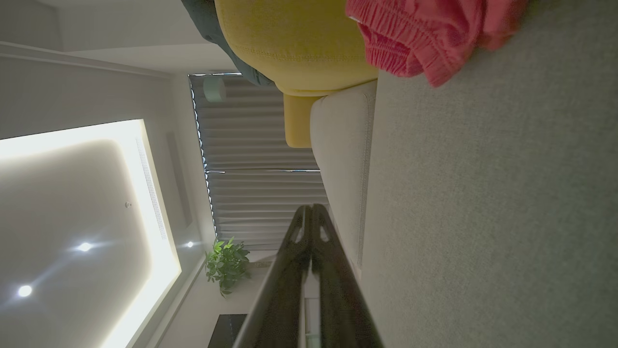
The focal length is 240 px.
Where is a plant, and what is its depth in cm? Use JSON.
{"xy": [227, 263], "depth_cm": 350.4}
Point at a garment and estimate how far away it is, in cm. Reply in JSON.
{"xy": [425, 34], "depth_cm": 13.9}
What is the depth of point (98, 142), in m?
2.120
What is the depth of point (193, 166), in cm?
384.2
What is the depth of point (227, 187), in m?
4.007
